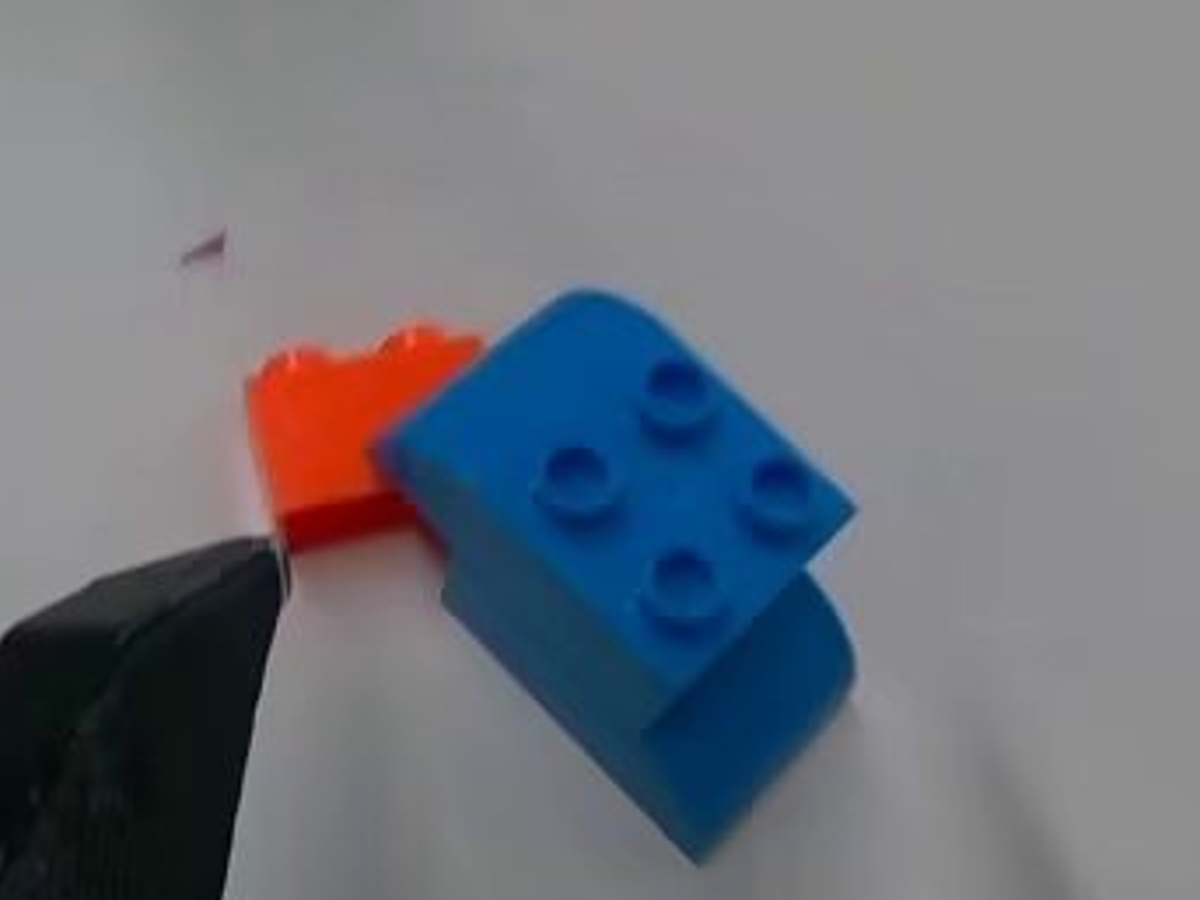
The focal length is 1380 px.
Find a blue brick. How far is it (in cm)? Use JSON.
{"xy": [634, 548], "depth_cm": 15.1}
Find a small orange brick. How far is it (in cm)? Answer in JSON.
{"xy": [344, 439], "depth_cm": 17.8}
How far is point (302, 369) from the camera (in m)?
0.18
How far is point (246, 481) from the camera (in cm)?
18.3
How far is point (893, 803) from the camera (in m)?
0.18
